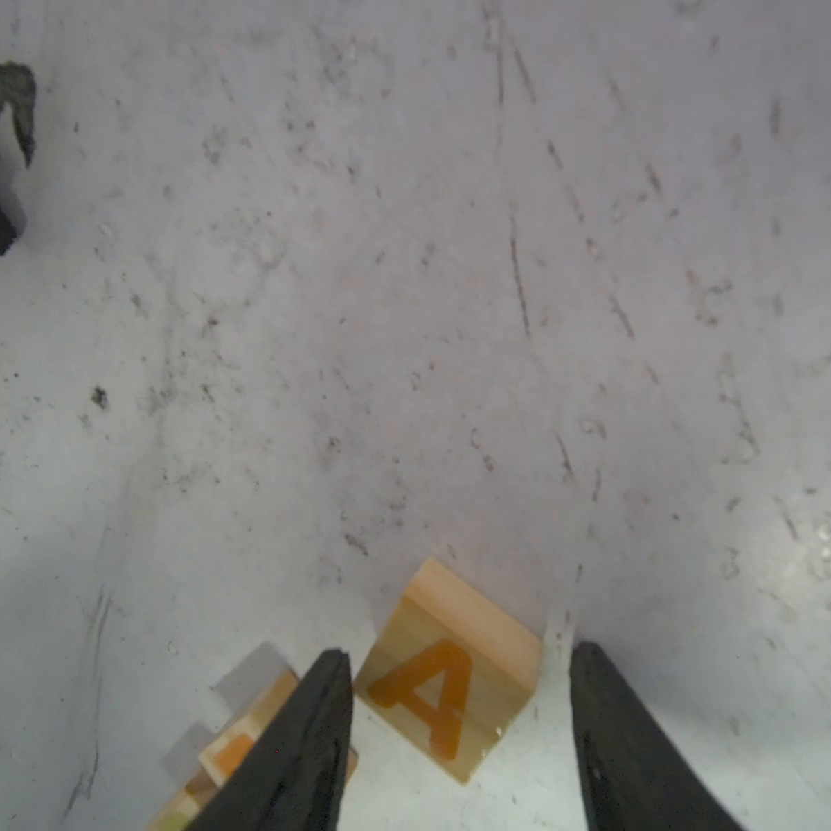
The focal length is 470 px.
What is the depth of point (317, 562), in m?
0.116
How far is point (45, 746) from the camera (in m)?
0.181
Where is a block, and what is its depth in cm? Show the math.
Location: (447, 676)
Edges: (400, 732), (496, 606)
Size in the image = √((496 − 400)² + (732 − 606)²) = 158 px
True size ≈ 3.1 cm
Depth = focal length × true size / size in the image = 470 × 3.1 / 158 = 9.2 cm
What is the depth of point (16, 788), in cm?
19.6
